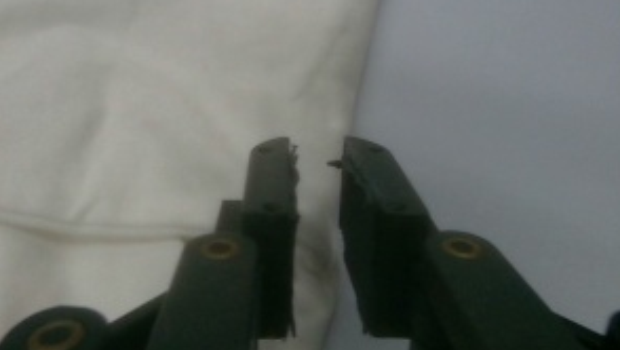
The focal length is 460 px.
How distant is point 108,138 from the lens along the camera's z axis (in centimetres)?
14.1

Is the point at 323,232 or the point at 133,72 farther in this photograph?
the point at 133,72

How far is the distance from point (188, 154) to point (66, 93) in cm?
4.8

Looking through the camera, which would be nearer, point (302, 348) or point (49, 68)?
point (302, 348)

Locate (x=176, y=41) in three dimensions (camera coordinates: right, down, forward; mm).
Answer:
(-48, -47, 156)

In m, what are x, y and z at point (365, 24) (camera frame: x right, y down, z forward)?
(0.020, -0.054, 0.162)

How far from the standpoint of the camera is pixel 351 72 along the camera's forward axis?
154 mm

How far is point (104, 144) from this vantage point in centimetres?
14.0

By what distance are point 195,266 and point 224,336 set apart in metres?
0.015

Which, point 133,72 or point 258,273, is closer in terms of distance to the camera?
point 258,273

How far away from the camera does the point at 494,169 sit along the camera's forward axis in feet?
0.478

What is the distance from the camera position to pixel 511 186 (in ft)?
0.471

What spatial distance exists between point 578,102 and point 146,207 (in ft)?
0.477

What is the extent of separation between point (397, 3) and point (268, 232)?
0.434ft

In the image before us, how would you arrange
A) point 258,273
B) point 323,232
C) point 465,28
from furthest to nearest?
point 465,28 → point 323,232 → point 258,273

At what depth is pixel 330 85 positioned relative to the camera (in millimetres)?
149

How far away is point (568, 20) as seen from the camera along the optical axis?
17.7 cm

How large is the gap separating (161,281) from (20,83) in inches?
3.20

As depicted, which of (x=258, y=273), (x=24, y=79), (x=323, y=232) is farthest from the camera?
(x=24, y=79)

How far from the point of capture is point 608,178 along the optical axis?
5.83 inches

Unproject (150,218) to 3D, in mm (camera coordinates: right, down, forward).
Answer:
(-46, 13, 131)

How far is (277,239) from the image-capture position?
0.074m

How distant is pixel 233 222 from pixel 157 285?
0.055m
